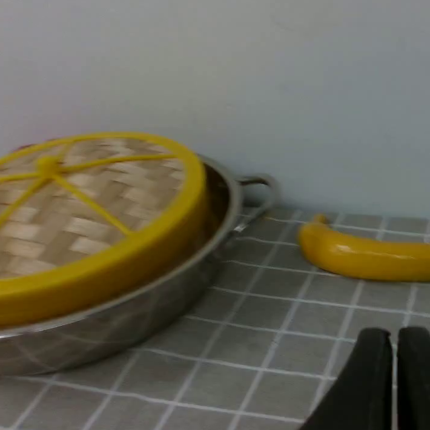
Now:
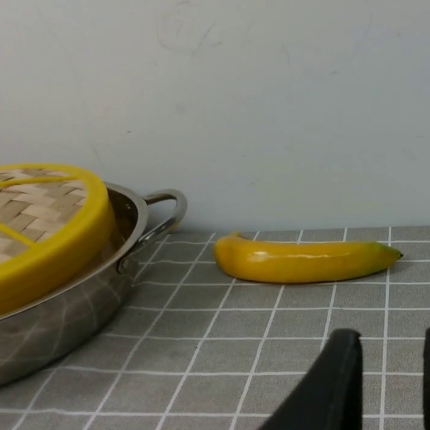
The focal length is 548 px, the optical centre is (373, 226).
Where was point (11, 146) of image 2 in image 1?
[113, 112]
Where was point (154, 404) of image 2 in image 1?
[229, 399]
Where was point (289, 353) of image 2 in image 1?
hidden
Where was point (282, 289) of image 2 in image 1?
[361, 284]
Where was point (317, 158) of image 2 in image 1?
[407, 146]
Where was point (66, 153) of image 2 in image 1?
[163, 122]
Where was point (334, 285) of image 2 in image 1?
[414, 286]
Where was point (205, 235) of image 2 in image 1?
[289, 211]
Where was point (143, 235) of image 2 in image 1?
[236, 226]
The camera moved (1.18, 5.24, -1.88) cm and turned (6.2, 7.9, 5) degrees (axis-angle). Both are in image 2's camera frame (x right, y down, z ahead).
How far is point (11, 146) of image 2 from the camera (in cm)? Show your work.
Same point in image 1: (113, 112)
Lens distortion: small
With the camera's turn undone = (113, 112) rotated by (-6.2, -7.9, -5) degrees = (11, 194)
Shift in y = 194 − 146 = 48 px
Pixels from centre = 194 − 226 = -32 px
Depth = (focal length × move down − pixels from centre × move ahead) ÷ shift = (548 × 5.24 − (-32) × (-1.88)) ÷ 48 = (2871.52 − 60.16) ÷ 48 = 2811.36 ÷ 48 = 58.6 cm
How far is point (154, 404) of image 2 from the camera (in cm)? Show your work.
Same point in image 1: (229, 399)
Lens distortion: small
With the camera's turn undone = (229, 399) rotated by (-6.2, -7.9, -5) degrees = (156, 494)
Shift in y = 494 − 404 = 90 px
Pixels from centre = 494 − 226 = 268 px
Depth = (focal length × move down − pixels from centre × move ahead) ÷ shift = (548 × 5.24 − 268 × (-1.88)) ÷ 90 = (2871.52 − (-503.84)) ÷ 90 = 3375.36 ÷ 90 = 37.5 cm
